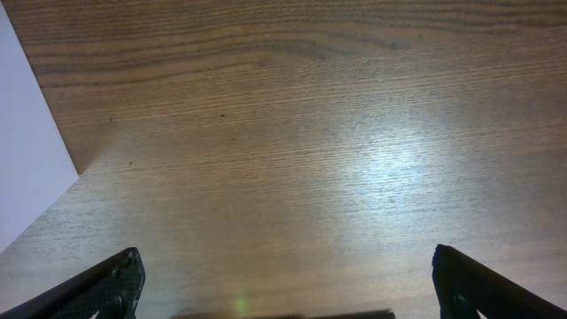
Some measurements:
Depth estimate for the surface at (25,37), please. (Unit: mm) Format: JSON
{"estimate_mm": 186}
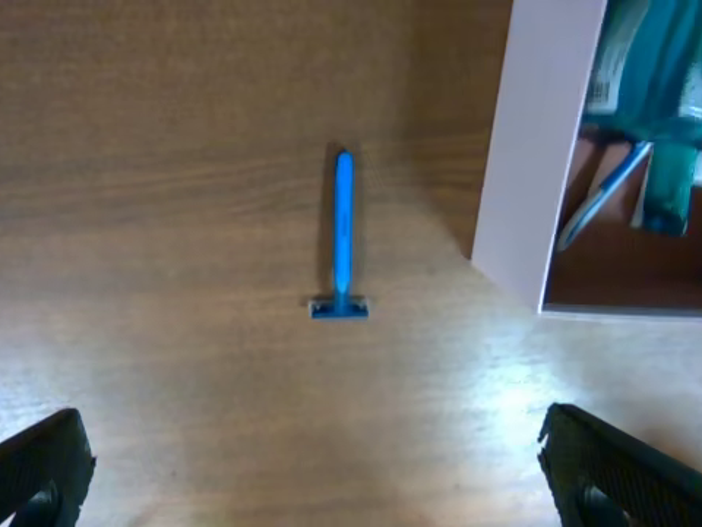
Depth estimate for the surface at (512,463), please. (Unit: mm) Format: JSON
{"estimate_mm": 405}
